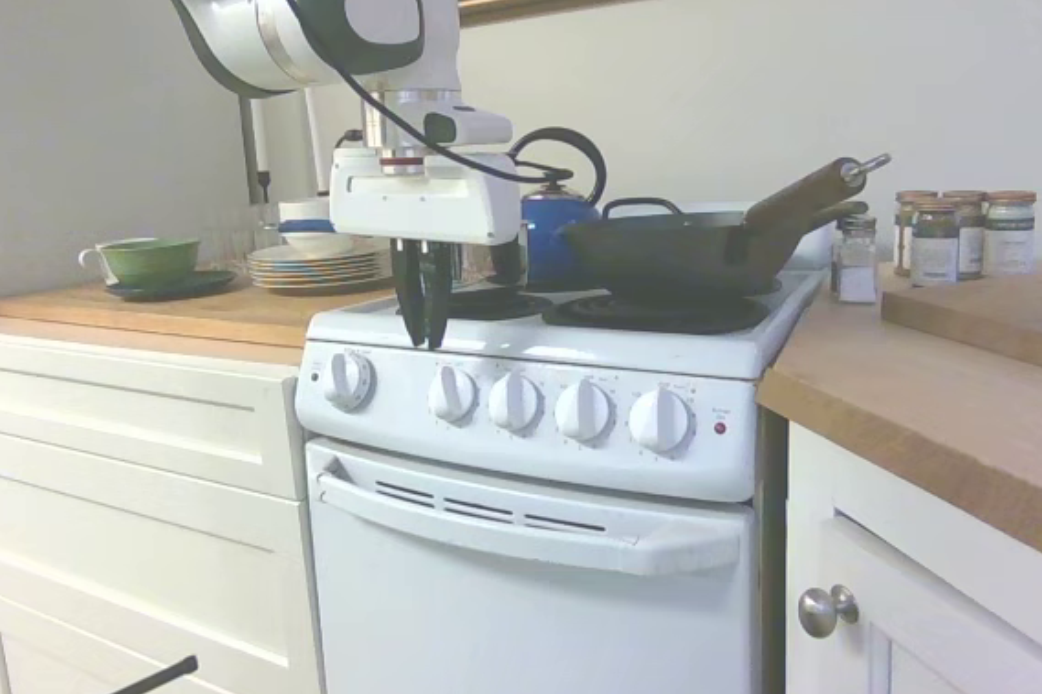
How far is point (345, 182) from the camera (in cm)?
66.5
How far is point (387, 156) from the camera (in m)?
0.613
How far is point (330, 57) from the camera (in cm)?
50.8
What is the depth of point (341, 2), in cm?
49.6
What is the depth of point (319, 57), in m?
0.507
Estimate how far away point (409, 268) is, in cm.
64.3
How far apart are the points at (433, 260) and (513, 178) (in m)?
0.103
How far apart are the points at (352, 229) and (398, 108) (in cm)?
13.9
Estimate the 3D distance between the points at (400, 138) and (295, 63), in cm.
10.0
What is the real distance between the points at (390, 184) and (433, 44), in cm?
12.6
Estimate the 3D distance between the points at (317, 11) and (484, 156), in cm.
15.9
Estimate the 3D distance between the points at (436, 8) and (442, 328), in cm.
27.2
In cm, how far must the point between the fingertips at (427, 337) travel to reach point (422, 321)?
1.6
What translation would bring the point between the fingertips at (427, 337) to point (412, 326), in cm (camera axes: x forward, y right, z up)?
-0.7, -1.2, 1.1
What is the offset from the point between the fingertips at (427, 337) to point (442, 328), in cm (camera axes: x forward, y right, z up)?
-0.6, 1.4, 0.9
